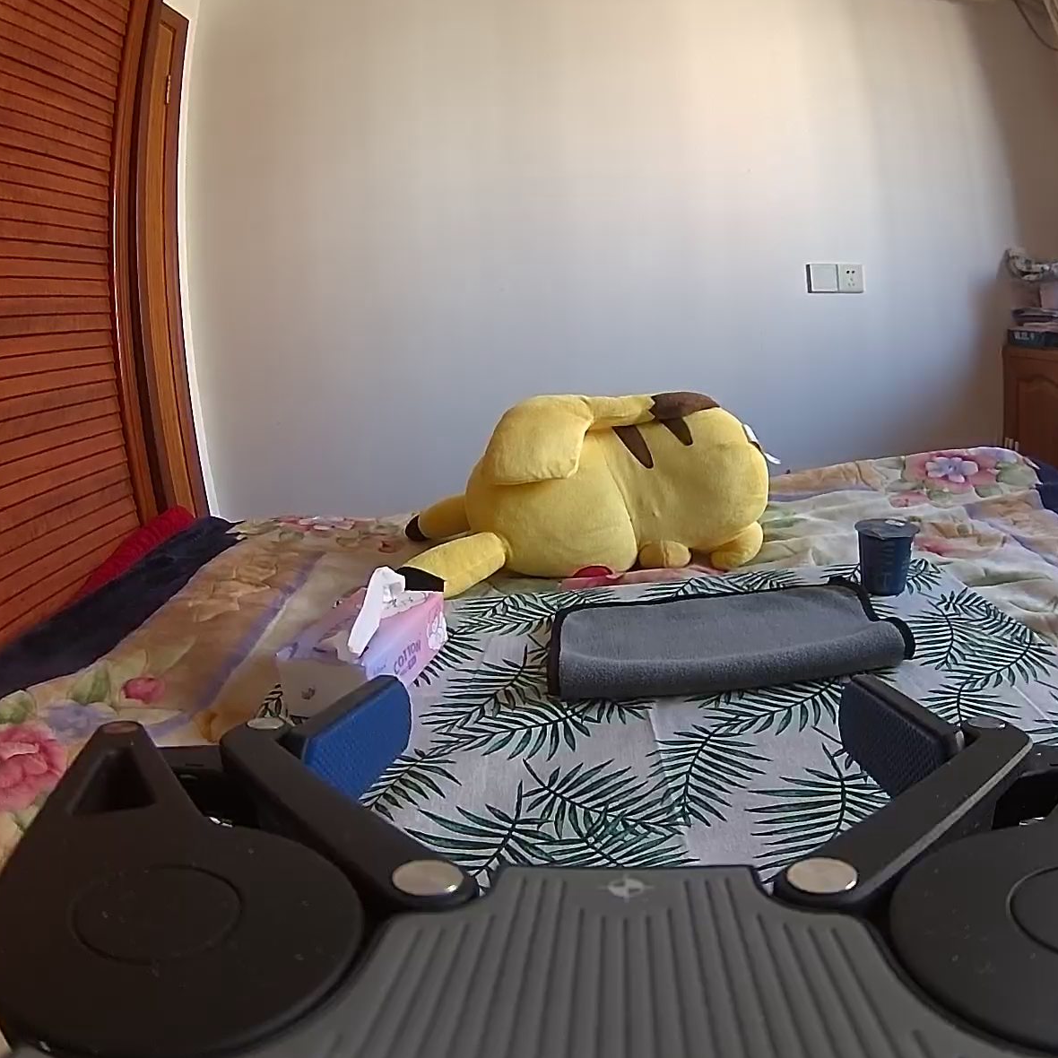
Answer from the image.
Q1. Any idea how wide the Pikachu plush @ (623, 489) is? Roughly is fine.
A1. 21 cm.

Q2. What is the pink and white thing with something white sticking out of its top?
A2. It is a box of tissues.

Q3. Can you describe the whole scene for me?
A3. A two-fingered gripper faces a bed covered with a floral blanket and a white cloth printed with green leaves. A Pikachu plush lies on the bed near a tissue box, a folded grey towel and a dark blue cup. Behind it is a plain pale wall with a switch and socket, and a reddish-brown slatted door stands on the left.

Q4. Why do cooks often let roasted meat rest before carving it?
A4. Resting helps the meat hold on to its juices when it is cut.

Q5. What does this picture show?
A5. It shows a gripper's view of a bed with a large yellow plush toy, a folded grey cloth, a tissue box and a dark blue cup on it.

